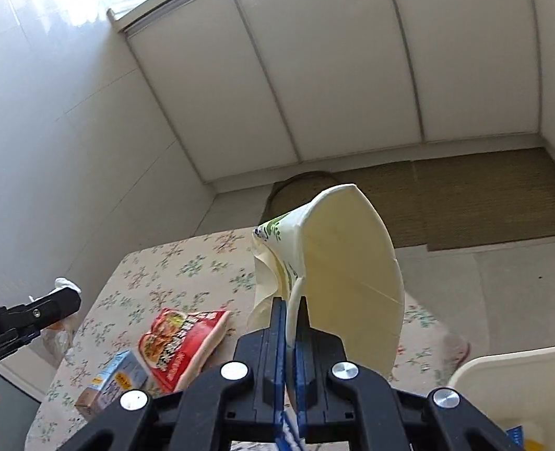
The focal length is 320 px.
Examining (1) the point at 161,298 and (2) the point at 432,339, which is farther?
(1) the point at 161,298

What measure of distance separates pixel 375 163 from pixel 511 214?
1.560ft

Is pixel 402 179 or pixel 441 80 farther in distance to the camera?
pixel 402 179

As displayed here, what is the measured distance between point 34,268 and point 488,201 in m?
1.141

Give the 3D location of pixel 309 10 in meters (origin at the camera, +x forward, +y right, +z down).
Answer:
(0.702, 0.079, -0.561)

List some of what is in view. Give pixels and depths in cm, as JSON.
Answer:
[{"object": "brown mat", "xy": [478, 197], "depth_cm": 75.3}, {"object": "squashed paper cup", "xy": [348, 275], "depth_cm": 13.8}]

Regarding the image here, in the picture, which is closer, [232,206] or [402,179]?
[402,179]

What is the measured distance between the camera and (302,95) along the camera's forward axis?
88.3 cm

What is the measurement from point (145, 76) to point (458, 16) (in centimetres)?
96.4

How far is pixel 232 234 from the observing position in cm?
55.2

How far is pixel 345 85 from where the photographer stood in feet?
2.723

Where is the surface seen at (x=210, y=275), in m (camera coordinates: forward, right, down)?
(0.493, -0.106, 0.077)

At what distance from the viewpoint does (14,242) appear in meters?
0.534

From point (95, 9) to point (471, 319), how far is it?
1299mm

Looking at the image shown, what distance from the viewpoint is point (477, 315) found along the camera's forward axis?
53.4cm

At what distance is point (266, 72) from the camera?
85.7 centimetres

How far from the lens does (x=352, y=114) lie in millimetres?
888

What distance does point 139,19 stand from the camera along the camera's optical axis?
2.613ft
